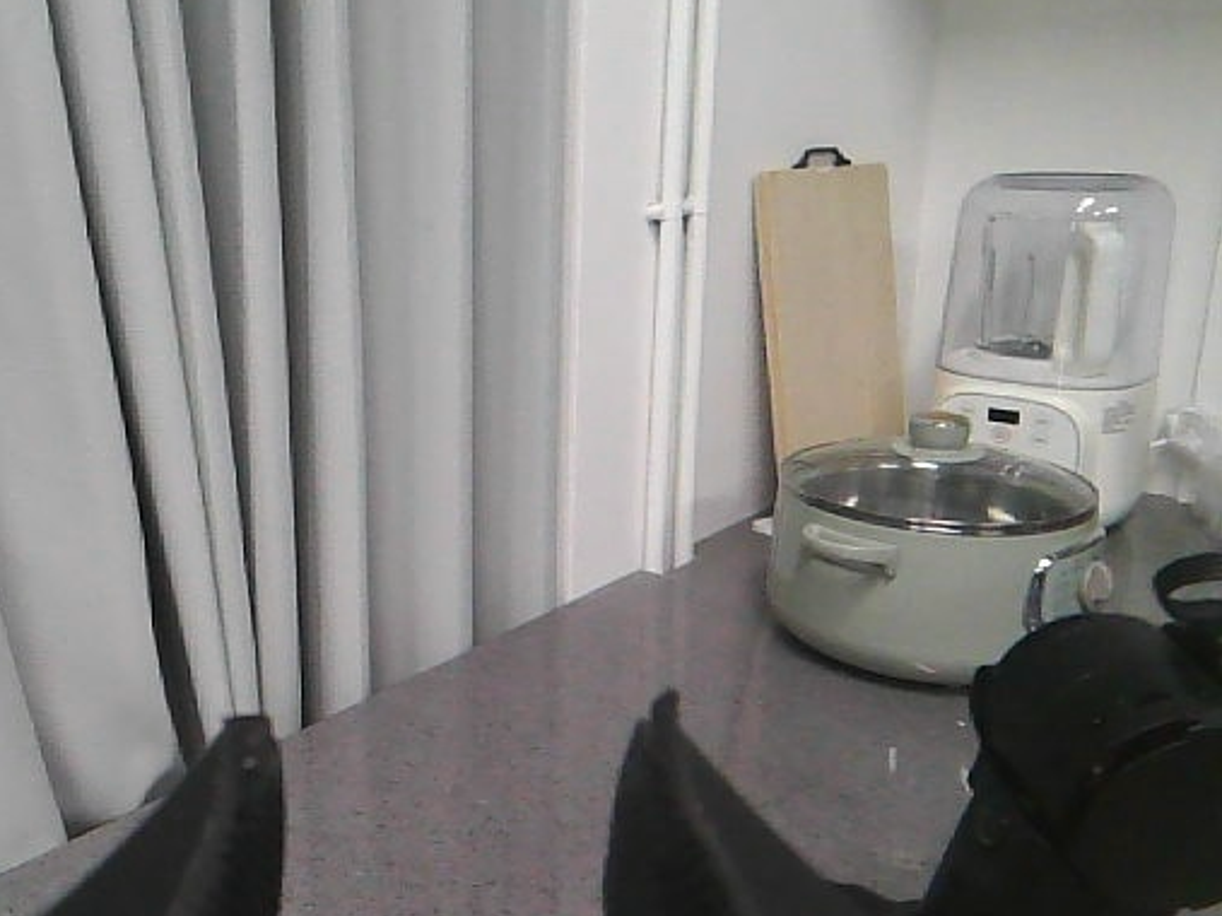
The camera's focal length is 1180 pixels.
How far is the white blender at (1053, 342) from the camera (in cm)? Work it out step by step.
True size ≈ 22.3 cm
Opposite edges: (943, 332), (1157, 353)
Size in pixels = √((1157 − 943)² + (353 − 332)²) = 215 px
Distance = focal length × true size ÷ size in pixels = 1180 × 22.3 ÷ 215 = 122.4 cm
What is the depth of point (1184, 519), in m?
1.251
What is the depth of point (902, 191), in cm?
139.8
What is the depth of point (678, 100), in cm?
103.2
